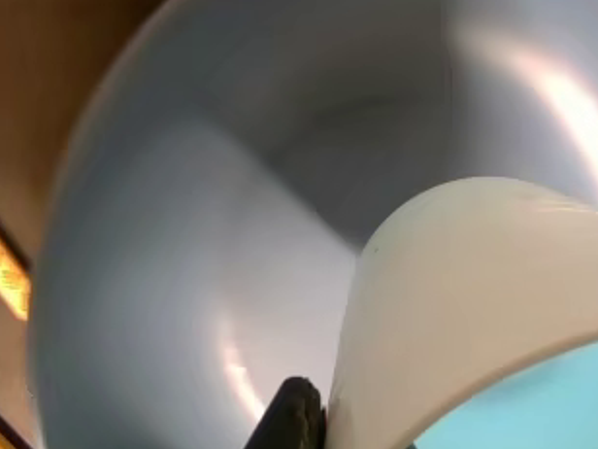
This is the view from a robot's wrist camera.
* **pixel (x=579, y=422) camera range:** 5 in.
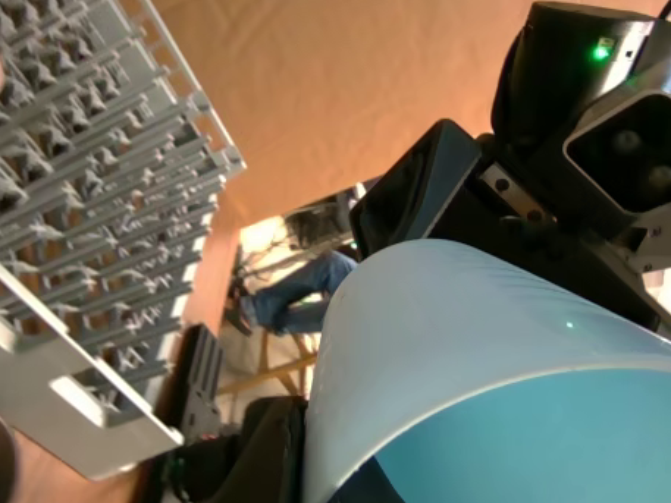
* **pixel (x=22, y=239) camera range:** 15 in.
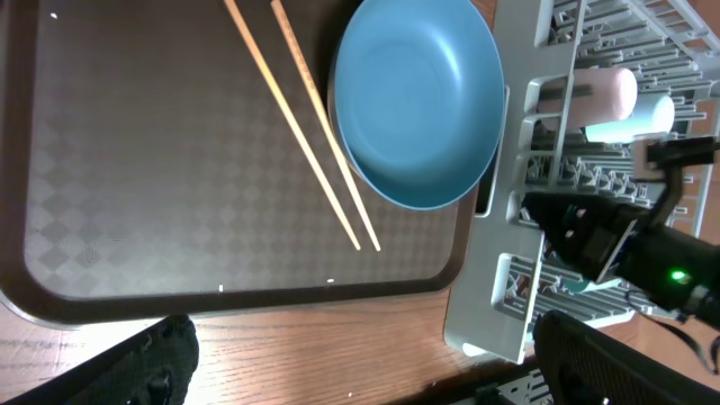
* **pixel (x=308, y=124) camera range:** 13 in.
